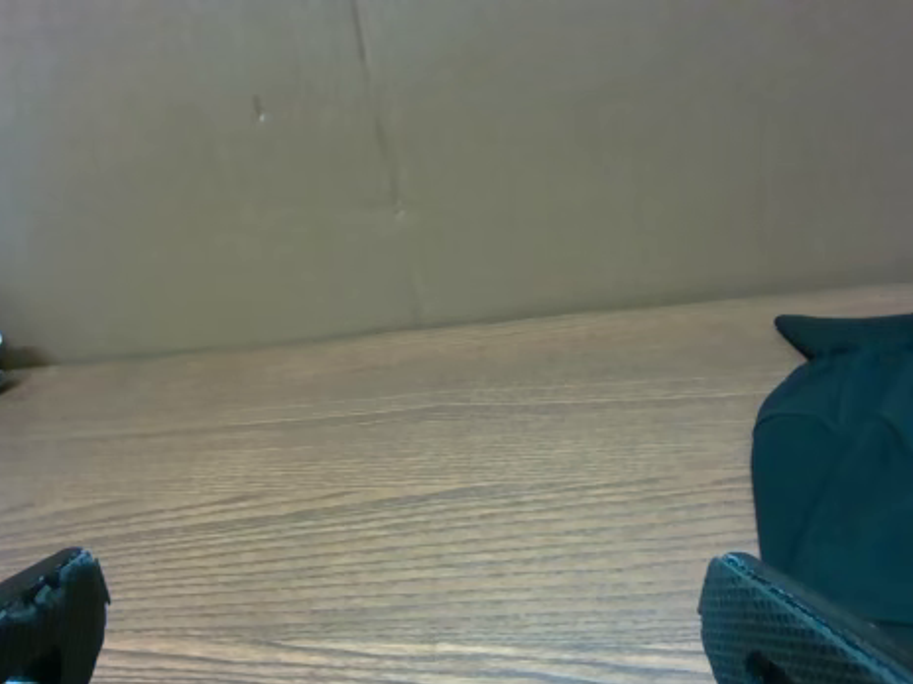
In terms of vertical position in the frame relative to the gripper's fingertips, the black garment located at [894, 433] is further up.
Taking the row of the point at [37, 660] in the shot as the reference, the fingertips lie above it.
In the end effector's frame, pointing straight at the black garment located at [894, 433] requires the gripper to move down.
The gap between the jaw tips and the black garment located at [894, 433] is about 0.371 meters.
